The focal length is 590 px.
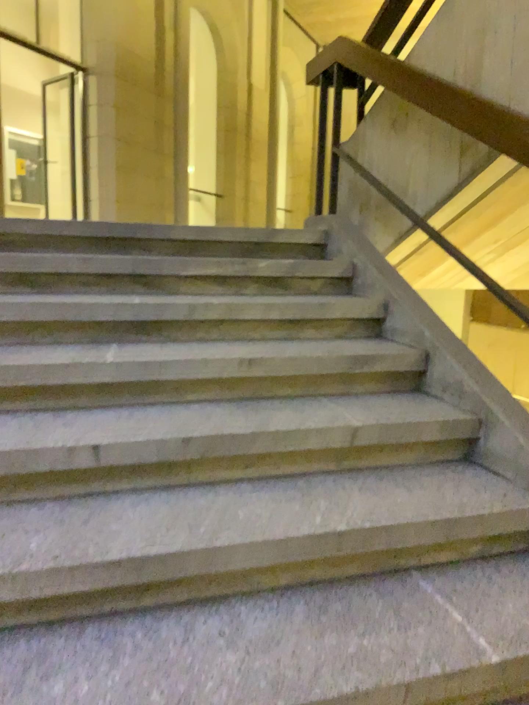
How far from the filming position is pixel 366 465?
71.8 inches

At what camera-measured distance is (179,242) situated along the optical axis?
9.53 ft

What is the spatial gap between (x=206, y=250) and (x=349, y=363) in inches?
43.9

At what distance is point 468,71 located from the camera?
2.22 metres

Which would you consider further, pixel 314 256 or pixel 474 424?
pixel 314 256

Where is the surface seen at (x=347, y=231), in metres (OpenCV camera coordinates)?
(0.44, -0.60, 3.14)

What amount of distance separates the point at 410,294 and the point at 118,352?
3.98 ft

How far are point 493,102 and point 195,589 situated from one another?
1871mm

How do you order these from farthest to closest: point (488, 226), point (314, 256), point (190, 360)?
point (314, 256)
point (488, 226)
point (190, 360)

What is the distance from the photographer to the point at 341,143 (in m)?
3.36

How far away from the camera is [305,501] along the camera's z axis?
5.11 ft

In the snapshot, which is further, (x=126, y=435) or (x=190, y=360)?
(x=190, y=360)

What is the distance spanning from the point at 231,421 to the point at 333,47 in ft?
7.34

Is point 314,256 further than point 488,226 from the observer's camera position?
Yes

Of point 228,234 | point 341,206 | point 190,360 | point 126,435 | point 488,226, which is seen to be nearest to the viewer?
point 126,435

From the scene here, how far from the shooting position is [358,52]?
2.83 m

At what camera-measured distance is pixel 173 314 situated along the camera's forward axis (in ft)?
7.15

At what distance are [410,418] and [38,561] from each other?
3.70ft

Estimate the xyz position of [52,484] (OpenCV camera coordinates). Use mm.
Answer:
(-543, 360, 1520)

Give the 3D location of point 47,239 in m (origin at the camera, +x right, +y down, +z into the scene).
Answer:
(-0.96, -0.47, 2.62)

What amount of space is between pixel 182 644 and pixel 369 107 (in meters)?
2.82

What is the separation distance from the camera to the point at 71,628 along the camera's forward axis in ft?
4.03

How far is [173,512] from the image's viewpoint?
57.7 inches
